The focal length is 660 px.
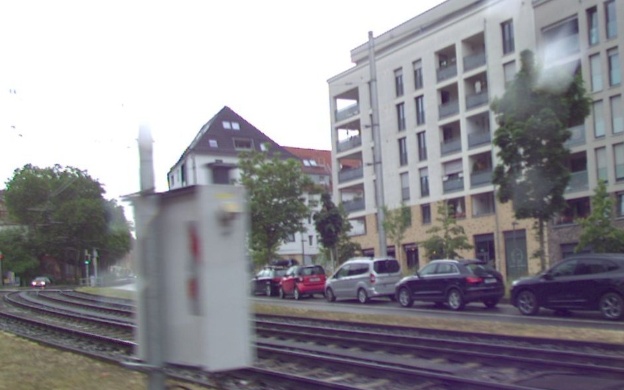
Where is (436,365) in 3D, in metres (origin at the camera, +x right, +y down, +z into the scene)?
(1.81, 2.39, 9.23)

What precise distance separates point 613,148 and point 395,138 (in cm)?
2076

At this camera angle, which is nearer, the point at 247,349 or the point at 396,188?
the point at 247,349

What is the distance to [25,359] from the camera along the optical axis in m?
9.85

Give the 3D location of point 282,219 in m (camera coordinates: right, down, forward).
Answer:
(-1.69, 1.50, 41.23)

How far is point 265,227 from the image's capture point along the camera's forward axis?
130ft

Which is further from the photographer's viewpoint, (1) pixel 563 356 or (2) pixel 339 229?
(2) pixel 339 229

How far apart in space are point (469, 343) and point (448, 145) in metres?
46.8

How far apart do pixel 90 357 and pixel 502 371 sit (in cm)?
596

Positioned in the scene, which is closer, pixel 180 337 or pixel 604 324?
pixel 180 337

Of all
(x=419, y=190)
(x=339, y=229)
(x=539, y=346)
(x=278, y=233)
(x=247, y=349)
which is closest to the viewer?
(x=539, y=346)

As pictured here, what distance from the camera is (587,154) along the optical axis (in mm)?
40174

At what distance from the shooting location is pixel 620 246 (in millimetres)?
30549

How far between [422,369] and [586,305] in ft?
30.6

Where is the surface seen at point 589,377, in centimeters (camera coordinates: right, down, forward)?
(335, 213, 748)

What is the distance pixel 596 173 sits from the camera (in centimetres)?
3982

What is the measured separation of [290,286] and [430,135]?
26.1m

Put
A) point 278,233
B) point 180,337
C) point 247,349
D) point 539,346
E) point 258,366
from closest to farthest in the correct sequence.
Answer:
point 258,366 → point 539,346 → point 247,349 → point 180,337 → point 278,233

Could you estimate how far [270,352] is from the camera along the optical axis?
1139 cm

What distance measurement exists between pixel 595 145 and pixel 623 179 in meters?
2.76

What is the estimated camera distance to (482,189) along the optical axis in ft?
159

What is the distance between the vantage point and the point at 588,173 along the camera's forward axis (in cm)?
4012

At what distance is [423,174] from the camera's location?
175 feet
